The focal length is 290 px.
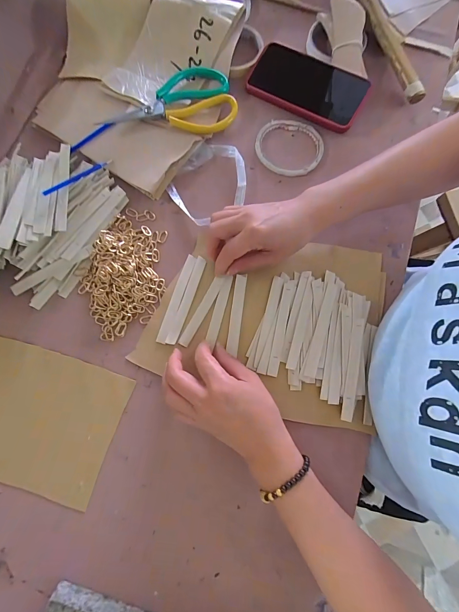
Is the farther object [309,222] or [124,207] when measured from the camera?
[124,207]

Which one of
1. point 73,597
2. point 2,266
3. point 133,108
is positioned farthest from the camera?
point 133,108

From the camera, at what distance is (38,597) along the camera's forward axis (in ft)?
0.99

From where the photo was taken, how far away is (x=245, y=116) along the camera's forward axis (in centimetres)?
41.5

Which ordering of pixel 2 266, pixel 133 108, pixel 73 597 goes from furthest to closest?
pixel 133 108, pixel 2 266, pixel 73 597

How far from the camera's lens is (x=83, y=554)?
0.31m

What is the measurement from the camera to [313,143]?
405 millimetres

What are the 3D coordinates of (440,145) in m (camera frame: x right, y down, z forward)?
(0.224, -0.172, 0.308)

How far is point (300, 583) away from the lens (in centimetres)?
31.3

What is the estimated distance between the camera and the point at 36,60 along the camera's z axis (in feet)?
1.42

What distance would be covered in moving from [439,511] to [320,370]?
0.16m

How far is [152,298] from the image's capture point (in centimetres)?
36.3

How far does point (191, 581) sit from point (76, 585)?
12.0 cm

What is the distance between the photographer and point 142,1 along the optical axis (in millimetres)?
401

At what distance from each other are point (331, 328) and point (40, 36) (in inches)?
23.57

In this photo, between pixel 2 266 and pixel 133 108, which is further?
pixel 133 108

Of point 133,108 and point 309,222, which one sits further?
point 133,108

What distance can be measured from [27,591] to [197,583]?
0.18 metres

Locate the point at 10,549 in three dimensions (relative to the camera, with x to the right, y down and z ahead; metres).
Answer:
(-0.237, 0.263, 0.313)

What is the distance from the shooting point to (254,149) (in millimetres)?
400

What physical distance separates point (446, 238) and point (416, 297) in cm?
54.1

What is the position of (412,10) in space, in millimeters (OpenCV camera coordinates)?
(283, -458, 441)

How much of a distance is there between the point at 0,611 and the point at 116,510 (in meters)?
0.15
